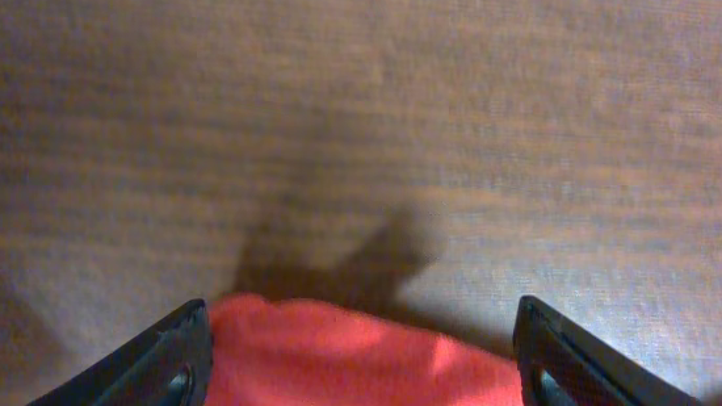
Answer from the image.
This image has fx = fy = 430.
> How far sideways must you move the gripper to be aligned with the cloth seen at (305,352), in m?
left 0.015 m
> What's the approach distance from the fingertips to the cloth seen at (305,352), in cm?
roughly 0.6 cm
